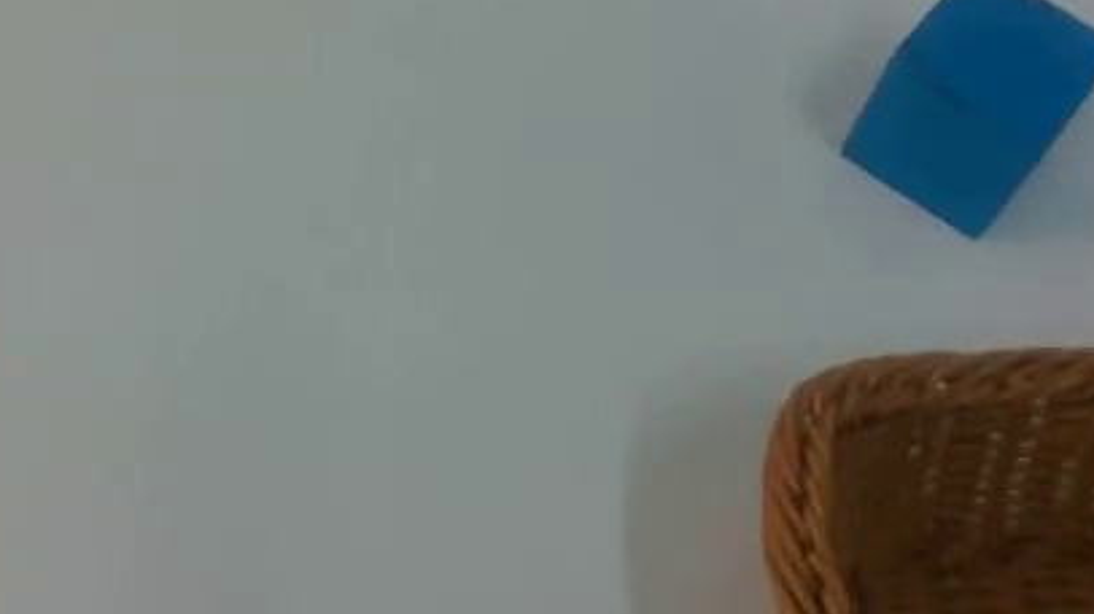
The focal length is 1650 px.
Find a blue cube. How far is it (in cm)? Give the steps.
Position in the image: (982, 100)
Edge pixels: (900, 42), (1049, 149)
Apparent size = sqrt((1049 - 900)^2 + (149 - 42)^2) = 183 px
Real size ≈ 5.0 cm
Depth = focal length * real size / apparent size = 1650 * 5.0 / 183 = 45.1 cm
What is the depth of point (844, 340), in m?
0.475
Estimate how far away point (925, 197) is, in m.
0.497
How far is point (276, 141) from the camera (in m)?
0.493
